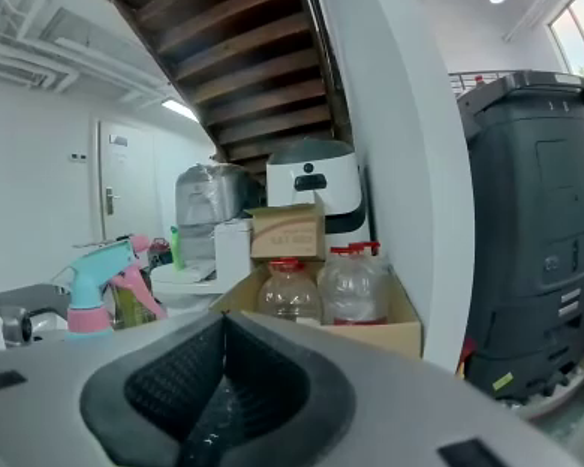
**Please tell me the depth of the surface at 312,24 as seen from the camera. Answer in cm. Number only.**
117.2

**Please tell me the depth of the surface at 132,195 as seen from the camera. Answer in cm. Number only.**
237.4

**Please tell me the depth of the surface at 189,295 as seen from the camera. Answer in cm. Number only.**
106.8

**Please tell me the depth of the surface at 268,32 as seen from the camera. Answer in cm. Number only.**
123.2

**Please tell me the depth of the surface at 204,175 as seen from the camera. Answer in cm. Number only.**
140.4

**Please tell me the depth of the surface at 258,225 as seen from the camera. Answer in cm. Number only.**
103.8

